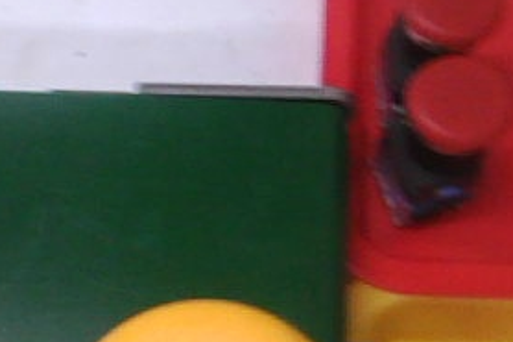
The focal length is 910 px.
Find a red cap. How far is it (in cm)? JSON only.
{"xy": [458, 97], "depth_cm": 31.6}
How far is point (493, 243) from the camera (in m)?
0.372
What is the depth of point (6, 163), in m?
0.318
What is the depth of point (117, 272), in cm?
30.2
